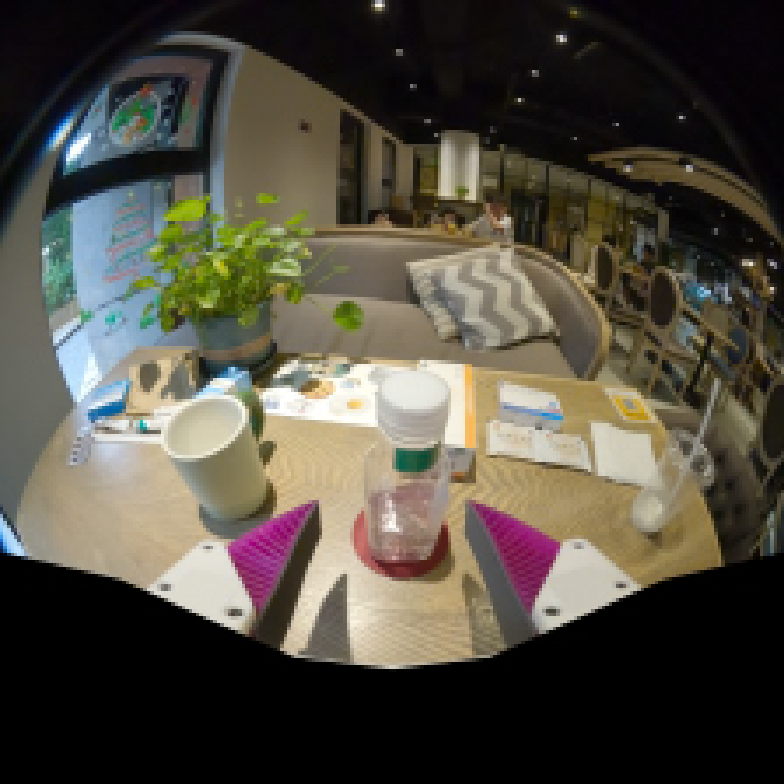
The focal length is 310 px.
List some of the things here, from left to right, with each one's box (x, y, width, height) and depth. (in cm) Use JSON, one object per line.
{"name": "green potted plant", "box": [126, 196, 238, 178], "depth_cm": 33.1}
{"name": "white ceramic cup", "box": [161, 396, 109, 126], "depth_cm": 26.7}
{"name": "grey sofa", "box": [273, 228, 336, 150], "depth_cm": 127.8}
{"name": "red round coaster", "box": [354, 511, 94, 67], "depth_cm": 24.3}
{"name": "clear plastic bottle", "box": [364, 371, 88, 193], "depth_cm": 17.2}
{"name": "grey zigzag pillow", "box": [430, 252, 130, 98], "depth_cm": 103.4}
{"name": "white paper napkin", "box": [592, 424, 62, 62], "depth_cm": 33.2}
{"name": "wooden chair", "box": [592, 242, 52, 98], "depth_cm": 200.1}

